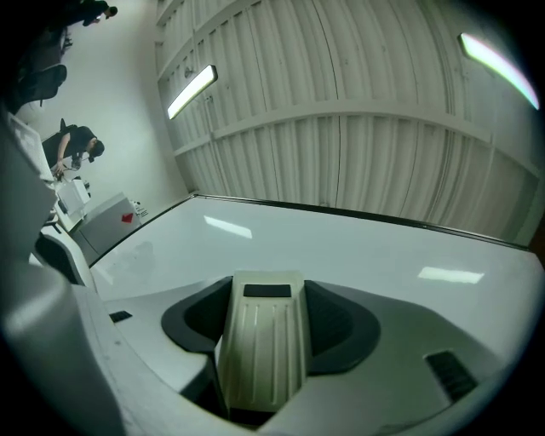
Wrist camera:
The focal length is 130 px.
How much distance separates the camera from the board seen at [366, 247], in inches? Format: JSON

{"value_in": 4.8}

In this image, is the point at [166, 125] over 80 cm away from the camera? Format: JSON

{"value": true}

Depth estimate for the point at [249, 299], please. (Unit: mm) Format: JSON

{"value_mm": 81}

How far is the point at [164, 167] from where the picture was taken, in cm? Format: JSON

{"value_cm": 199.7}

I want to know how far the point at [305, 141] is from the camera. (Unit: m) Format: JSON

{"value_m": 1.183}

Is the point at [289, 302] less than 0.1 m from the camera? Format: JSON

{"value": true}

